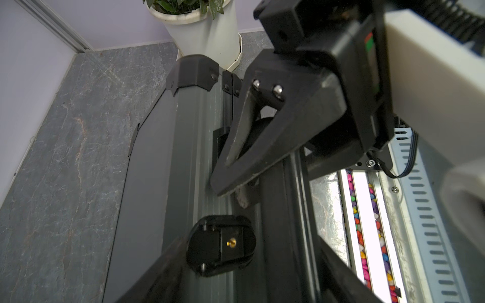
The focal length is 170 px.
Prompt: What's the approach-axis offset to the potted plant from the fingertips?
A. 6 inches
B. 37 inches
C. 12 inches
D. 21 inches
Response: C.

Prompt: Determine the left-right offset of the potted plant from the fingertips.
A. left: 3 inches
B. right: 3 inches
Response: A.

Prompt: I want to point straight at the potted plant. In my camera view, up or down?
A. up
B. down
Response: A.

